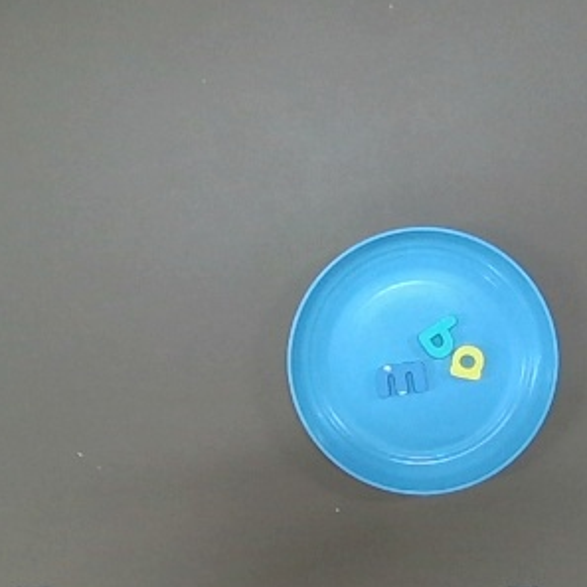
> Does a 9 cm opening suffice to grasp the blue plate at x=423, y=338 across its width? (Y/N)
N
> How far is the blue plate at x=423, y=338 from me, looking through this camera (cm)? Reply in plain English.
Maybe 57.1 cm.
